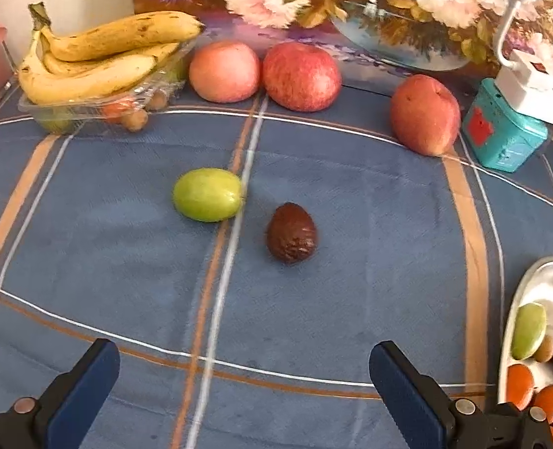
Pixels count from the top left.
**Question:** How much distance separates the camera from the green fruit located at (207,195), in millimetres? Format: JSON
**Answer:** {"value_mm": 197}

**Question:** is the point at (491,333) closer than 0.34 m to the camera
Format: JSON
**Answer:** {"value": true}

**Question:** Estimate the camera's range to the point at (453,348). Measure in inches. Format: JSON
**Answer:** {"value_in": 7.2}

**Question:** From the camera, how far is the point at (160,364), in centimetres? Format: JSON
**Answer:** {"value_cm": 16.4}

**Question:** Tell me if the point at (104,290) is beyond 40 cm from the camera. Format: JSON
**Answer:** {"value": false}

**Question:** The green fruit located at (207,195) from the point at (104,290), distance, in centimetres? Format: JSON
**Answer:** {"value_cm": 10.0}

